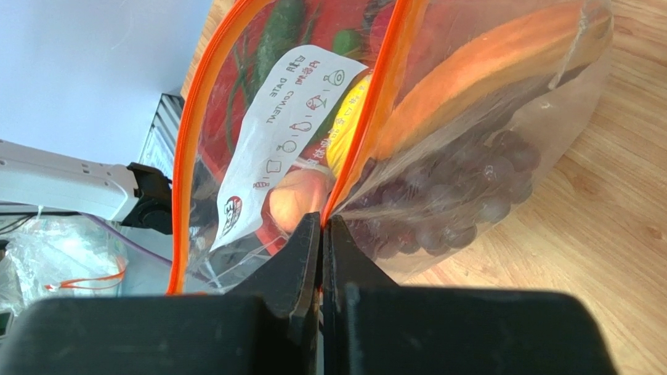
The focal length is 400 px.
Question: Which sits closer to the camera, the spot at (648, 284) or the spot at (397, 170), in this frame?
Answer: The spot at (397, 170).

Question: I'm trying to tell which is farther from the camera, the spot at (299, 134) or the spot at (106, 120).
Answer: The spot at (106, 120).

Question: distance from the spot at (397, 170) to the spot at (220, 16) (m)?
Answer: 0.629 m.

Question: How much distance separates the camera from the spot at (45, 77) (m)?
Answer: 0.660 m.

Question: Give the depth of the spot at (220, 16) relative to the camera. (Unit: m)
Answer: 0.658 m.

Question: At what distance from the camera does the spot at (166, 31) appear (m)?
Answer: 0.715 m.

